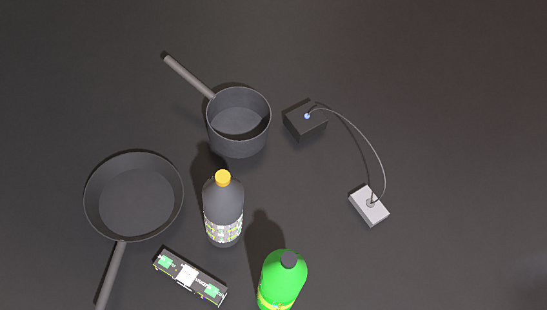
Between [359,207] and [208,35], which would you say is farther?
[208,35]

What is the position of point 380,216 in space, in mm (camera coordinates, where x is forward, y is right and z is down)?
(1256, 270, 154)

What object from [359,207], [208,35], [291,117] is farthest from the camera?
[208,35]

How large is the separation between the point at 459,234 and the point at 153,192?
79.3 centimetres

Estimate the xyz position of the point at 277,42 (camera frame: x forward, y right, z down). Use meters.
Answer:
(1.535, 0.013, -0.347)

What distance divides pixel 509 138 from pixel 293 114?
0.634m

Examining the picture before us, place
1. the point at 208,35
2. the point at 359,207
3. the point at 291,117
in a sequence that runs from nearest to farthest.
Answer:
the point at 359,207 < the point at 291,117 < the point at 208,35

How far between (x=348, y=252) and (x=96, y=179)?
65.2 centimetres

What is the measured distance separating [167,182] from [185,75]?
0.284m

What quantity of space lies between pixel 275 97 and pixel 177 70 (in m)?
0.292

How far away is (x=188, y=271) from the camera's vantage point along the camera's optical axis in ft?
3.746

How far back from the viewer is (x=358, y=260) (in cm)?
122.7

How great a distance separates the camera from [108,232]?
1187 millimetres

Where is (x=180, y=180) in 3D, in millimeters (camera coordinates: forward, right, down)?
(1243, -233, 64)

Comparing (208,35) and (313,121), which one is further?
(208,35)

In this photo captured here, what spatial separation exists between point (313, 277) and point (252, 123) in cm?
45.4

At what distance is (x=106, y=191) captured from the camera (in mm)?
1255

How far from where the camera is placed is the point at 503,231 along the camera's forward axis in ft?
4.251

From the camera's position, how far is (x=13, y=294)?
1.125 m

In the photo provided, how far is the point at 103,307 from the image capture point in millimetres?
1061

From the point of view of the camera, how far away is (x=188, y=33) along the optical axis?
1524mm

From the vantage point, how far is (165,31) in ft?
4.986
